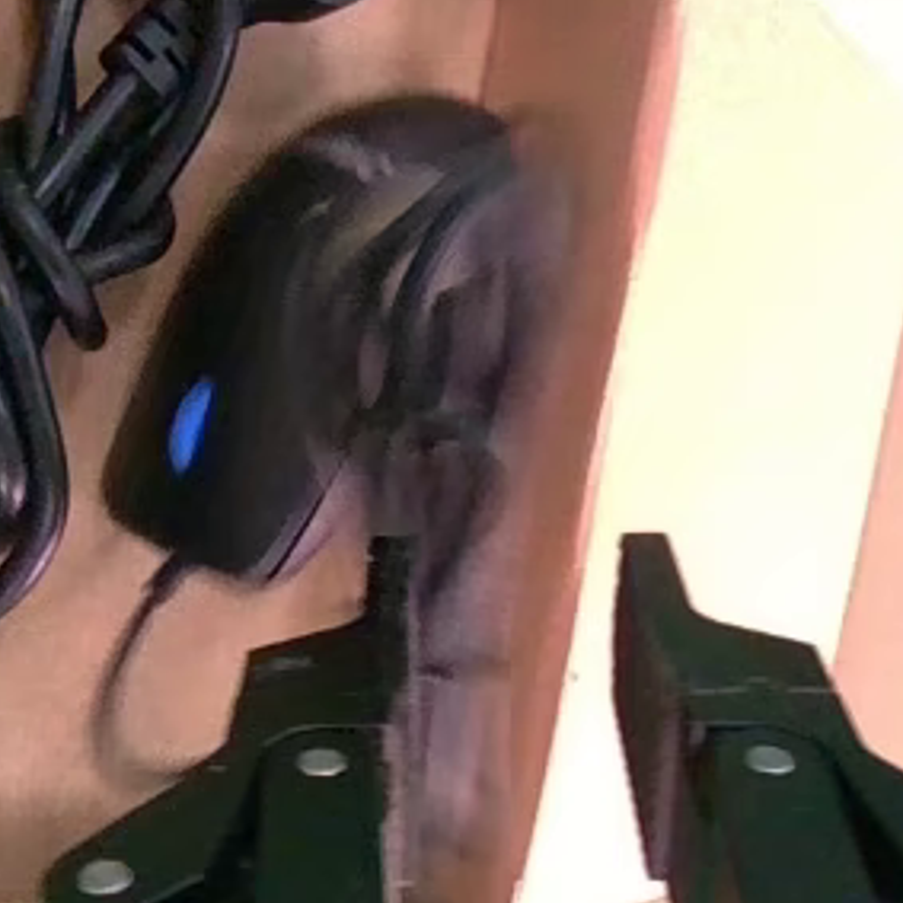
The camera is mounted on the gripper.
The mouse near (346,330) has a width of 6.8 cm.
In the real world, the longest dimension of the mouse near (346,330) is about 9.8 cm.
The estimated depth of the mouse near (346,330) from the camera is 25.7 cm.
